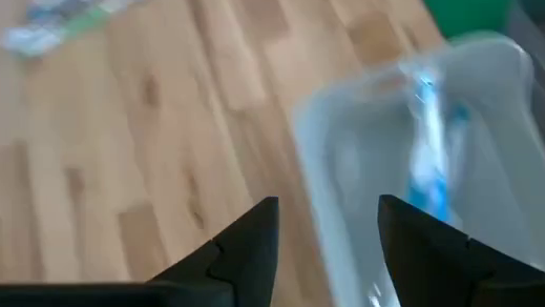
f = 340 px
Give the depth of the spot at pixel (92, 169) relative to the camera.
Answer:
35.3 cm
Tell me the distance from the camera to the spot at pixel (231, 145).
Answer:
30.9 cm
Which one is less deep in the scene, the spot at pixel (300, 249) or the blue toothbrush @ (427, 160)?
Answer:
The blue toothbrush @ (427, 160)
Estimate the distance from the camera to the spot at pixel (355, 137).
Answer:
27.3 cm
